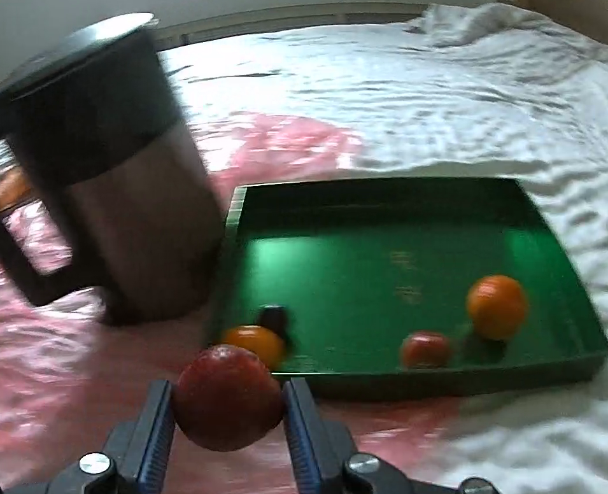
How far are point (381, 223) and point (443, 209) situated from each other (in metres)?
0.07

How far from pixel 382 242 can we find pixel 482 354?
5.54 inches

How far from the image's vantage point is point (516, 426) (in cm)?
20.1

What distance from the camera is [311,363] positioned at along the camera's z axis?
261mm

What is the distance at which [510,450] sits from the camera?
0.617ft

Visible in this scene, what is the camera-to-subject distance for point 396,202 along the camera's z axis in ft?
1.30

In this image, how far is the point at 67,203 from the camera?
0.23 m

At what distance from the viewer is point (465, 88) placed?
0.66m

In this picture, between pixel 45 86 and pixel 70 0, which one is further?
pixel 70 0

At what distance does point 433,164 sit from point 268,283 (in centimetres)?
24.5

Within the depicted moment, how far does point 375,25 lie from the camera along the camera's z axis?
1241mm

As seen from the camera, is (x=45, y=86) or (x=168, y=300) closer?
(x=45, y=86)

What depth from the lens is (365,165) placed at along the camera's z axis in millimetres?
448

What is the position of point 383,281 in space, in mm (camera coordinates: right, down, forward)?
(66, 27, 318)

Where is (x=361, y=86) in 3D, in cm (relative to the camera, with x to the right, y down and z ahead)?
(11.5, -29.5, 68.1)

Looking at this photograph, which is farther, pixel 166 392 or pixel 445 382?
pixel 445 382

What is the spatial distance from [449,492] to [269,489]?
134 millimetres

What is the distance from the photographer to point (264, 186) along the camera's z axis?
0.39 m

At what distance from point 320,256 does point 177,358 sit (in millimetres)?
150

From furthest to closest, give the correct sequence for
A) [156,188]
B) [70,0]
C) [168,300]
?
[70,0] → [168,300] → [156,188]

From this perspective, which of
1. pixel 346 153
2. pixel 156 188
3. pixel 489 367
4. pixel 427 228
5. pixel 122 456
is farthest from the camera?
pixel 346 153

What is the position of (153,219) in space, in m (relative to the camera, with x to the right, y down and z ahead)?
(-0.106, -0.021, 0.264)

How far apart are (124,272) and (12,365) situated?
0.433ft
